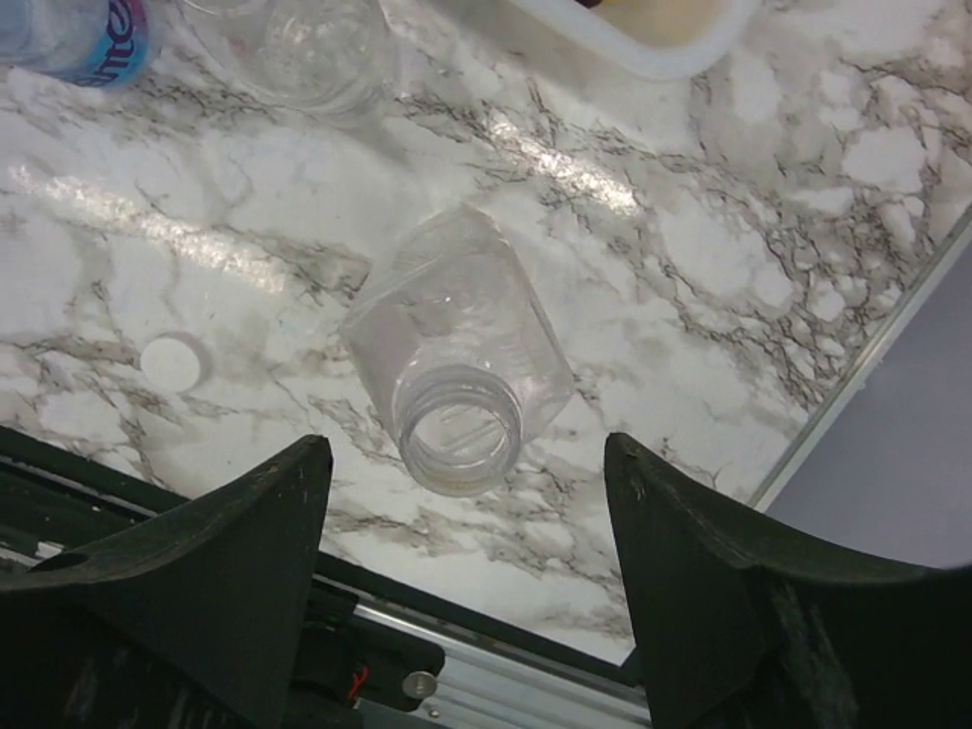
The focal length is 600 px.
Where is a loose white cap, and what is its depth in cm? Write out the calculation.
Position in the image: (173, 362)
Opposite edges: (140, 363), (202, 363)
Apparent span = 202 - 140 = 62 px
True span ≈ 4.1 cm
Distance = focal length × true span / apparent span = 600 × 4.1 / 62 = 39.7 cm
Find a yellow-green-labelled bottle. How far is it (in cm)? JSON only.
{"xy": [456, 380], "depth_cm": 18.8}
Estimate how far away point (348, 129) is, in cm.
35.7
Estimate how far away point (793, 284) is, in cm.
40.6
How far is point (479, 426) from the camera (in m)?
0.191
